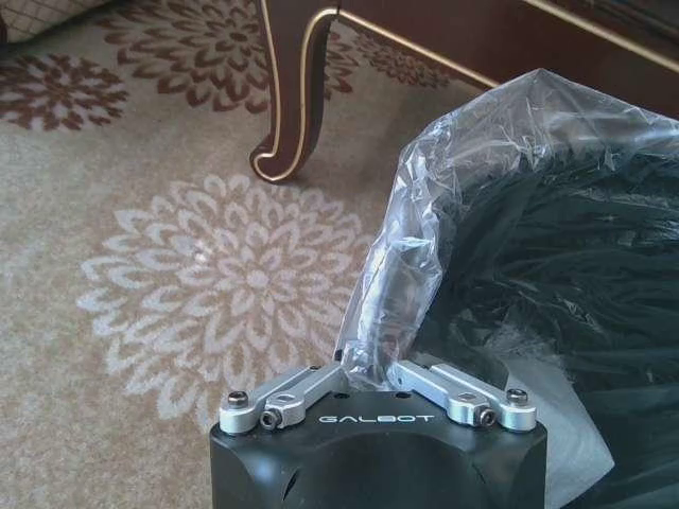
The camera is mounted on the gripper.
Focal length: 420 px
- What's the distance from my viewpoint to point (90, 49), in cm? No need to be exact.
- 80 cm
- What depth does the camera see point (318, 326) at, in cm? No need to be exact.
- 59 cm
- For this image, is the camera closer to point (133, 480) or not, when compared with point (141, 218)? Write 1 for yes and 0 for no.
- 1
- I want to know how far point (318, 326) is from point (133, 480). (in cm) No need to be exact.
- 28 cm
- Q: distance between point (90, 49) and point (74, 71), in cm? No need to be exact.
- 8 cm
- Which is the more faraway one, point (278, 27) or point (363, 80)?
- Point (363, 80)
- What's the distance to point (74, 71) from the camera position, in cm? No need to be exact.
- 75 cm
